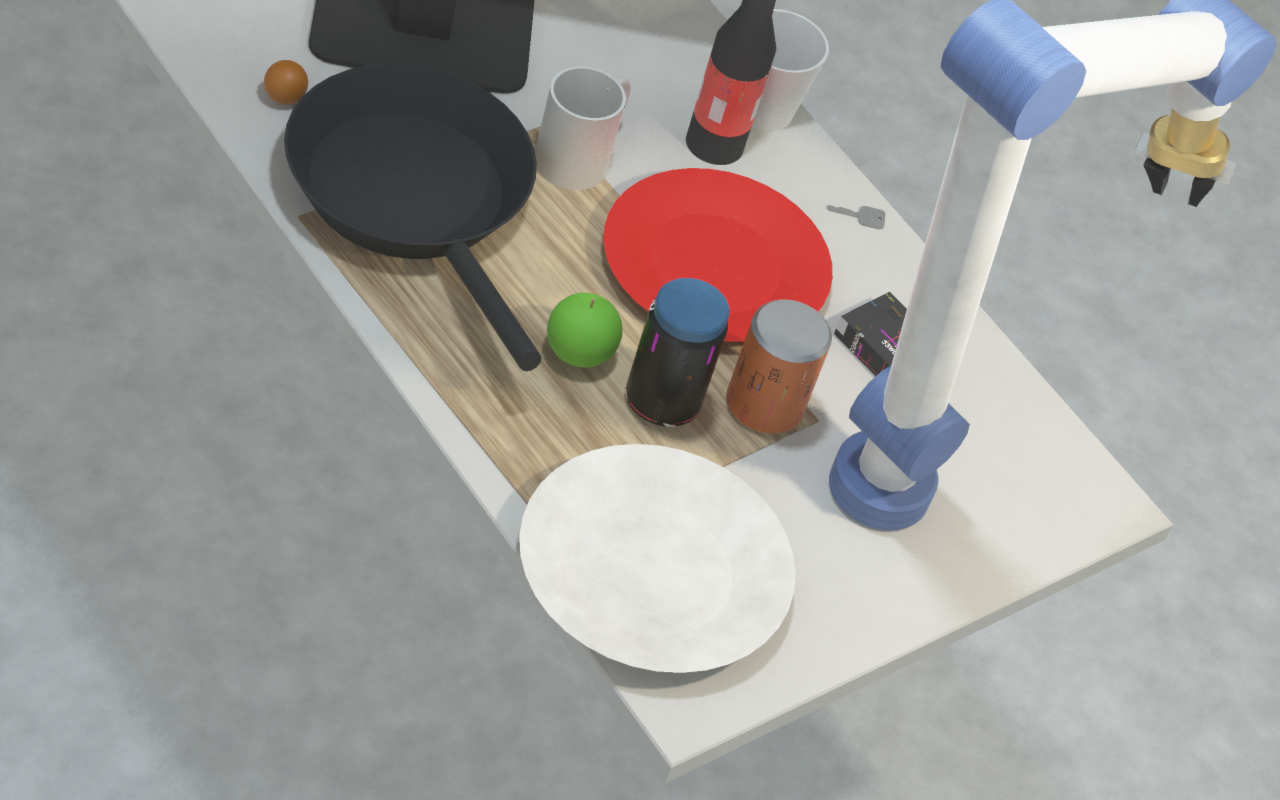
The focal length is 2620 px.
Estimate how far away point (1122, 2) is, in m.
4.163
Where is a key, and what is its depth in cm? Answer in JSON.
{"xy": [864, 215], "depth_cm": 261.1}
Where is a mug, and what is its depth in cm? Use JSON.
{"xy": [580, 126], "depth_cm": 248.9}
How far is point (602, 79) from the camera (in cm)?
253.3
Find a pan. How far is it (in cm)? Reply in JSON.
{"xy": [416, 171], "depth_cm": 252.1}
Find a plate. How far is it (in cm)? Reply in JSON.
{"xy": [657, 558], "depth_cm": 228.0}
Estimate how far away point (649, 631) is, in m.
2.228
